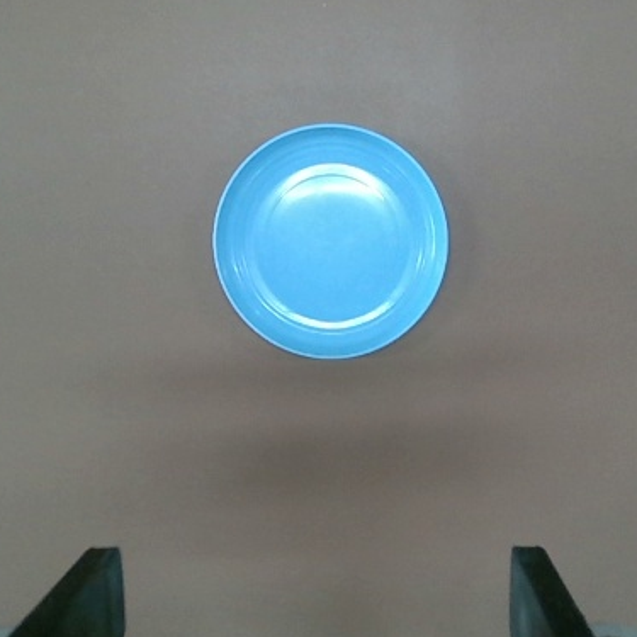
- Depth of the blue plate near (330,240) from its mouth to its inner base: 1.7 cm
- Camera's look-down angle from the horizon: 80°
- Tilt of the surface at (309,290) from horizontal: 3°
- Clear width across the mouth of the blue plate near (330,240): 18.4 cm
